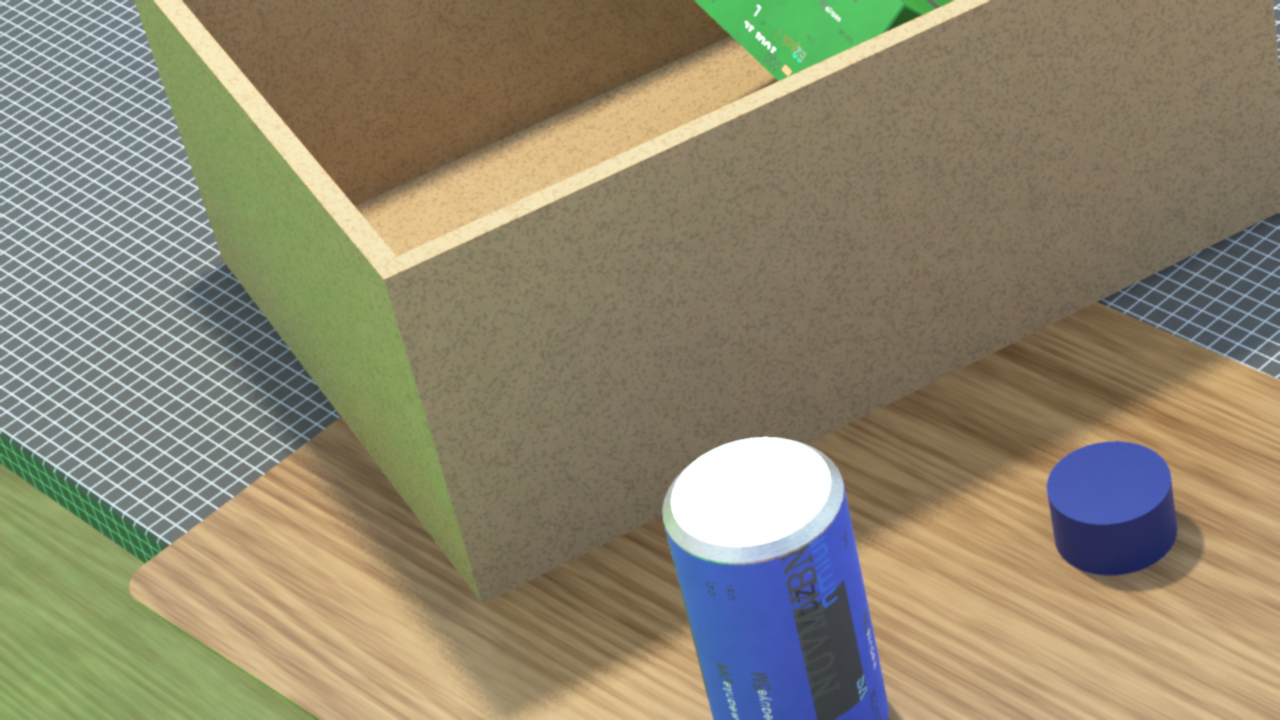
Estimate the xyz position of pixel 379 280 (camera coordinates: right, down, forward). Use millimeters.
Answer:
(-99, -30, 1257)

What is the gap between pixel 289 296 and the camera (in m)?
1.453

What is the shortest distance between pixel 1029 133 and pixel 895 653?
22.8 cm

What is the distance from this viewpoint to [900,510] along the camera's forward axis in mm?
1348

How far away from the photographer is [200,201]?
1.623 m

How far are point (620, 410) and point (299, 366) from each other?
0.737ft

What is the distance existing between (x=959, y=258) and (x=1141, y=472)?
134mm

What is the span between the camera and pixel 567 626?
133.3cm

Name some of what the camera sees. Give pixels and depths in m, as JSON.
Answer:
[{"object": "can", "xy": [774, 585], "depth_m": 1.173}]

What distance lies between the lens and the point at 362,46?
1.541m

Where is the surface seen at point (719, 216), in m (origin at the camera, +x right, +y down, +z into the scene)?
(0.031, -0.057, 1.308)

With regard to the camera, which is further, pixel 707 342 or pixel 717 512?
pixel 707 342

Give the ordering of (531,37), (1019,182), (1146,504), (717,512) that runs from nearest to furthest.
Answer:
(717,512) → (1146,504) → (1019,182) → (531,37)

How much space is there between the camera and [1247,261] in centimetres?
143.3

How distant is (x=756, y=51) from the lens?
1.379 metres

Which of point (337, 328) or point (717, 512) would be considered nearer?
point (717, 512)

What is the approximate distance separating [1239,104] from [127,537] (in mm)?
517

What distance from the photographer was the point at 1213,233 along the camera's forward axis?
143.9 centimetres
